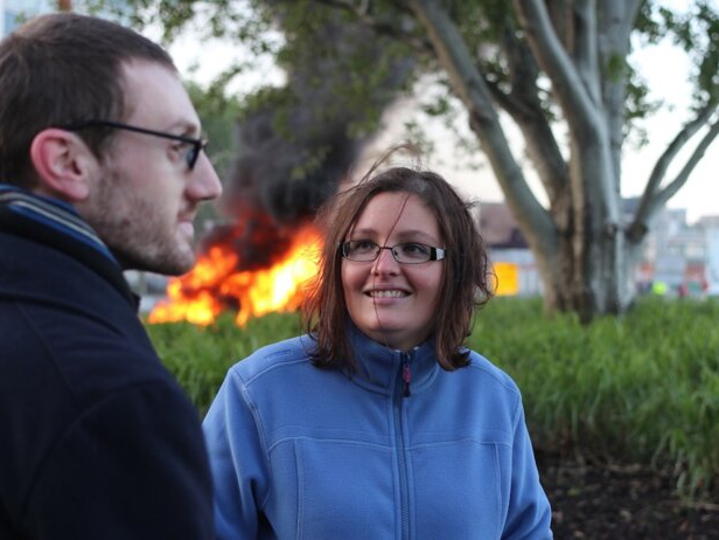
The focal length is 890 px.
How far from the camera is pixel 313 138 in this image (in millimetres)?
17223

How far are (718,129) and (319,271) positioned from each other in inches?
426

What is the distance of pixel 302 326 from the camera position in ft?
7.92

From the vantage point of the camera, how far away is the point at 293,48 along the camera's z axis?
13434 mm

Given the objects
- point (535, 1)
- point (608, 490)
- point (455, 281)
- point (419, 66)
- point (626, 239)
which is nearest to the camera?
point (455, 281)

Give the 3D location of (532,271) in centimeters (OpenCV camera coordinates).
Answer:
(724, 7, 3728)

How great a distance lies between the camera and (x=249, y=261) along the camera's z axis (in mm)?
18558

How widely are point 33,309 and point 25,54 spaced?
1.30 feet

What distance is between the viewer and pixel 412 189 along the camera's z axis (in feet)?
7.38

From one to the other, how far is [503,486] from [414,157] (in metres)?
0.93

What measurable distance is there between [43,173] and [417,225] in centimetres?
114

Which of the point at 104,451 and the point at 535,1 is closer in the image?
the point at 104,451

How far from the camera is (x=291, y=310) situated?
37.8 ft

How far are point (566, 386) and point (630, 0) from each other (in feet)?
23.6

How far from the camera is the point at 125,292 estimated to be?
1.26 meters

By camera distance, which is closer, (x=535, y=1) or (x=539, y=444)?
(x=539, y=444)

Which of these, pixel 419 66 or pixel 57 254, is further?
pixel 419 66

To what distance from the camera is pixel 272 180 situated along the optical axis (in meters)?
20.1

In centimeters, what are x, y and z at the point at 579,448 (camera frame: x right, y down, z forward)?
(142, 115, 576)

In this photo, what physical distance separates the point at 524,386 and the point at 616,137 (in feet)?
22.1

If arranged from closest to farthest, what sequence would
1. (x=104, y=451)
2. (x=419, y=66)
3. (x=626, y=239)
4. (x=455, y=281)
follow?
(x=104, y=451) < (x=455, y=281) < (x=626, y=239) < (x=419, y=66)

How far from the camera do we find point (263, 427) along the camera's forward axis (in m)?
2.00

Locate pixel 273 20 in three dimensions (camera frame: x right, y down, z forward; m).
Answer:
(-1.26, -3.67, 13.15)
